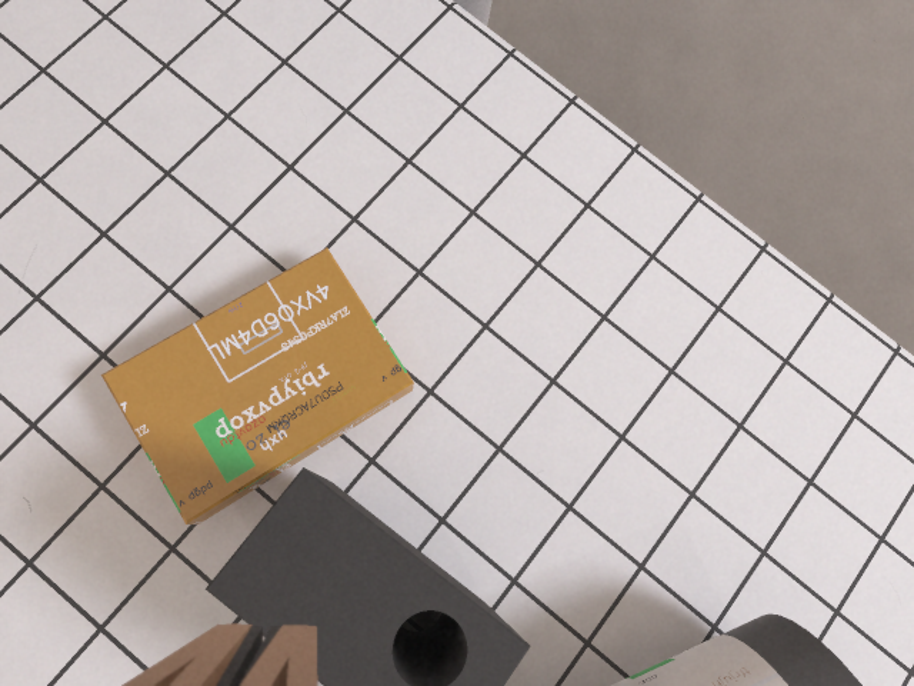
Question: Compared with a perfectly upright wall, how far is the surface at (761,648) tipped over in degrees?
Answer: 18

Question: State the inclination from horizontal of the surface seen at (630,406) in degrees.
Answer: 0

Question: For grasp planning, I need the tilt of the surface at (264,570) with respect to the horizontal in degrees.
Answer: 0

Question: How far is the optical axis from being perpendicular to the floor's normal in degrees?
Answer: 76

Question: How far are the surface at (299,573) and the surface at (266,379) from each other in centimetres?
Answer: 8.2

